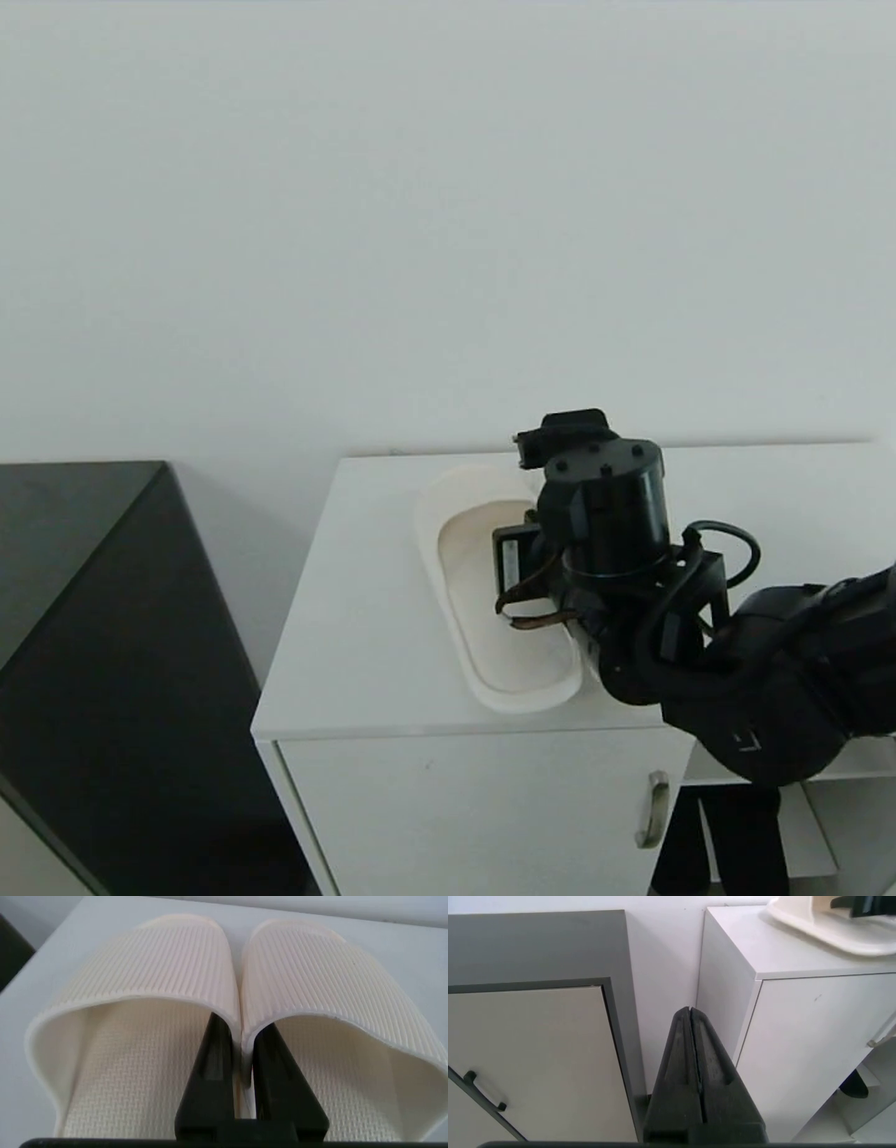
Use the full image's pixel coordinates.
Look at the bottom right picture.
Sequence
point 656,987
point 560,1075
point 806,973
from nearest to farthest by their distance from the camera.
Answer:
point 806,973
point 560,1075
point 656,987

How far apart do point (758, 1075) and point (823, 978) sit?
23.2 centimetres

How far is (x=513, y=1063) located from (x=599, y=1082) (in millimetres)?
152

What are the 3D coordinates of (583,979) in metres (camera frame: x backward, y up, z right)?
(-0.295, 0.059, -0.115)

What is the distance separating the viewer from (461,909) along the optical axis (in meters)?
0.484

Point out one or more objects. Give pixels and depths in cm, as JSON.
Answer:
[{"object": "dark handle", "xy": [470, 1077], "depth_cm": 38.4}]

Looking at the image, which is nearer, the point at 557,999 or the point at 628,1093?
the point at 557,999

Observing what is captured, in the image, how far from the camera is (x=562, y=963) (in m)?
0.321

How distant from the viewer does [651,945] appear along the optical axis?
0.581m

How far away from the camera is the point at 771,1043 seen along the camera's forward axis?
39.8 centimetres

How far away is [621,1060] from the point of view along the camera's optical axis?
1.362ft

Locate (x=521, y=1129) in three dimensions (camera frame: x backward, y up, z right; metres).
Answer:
(-0.544, -0.252, -0.362)

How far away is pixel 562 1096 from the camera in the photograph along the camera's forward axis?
47.1 cm

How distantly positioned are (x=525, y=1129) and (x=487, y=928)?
0.454 metres

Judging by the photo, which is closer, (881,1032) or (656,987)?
(881,1032)

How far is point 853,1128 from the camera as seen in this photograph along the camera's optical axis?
756 millimetres

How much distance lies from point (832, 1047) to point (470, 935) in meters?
0.680

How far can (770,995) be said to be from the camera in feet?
1.061
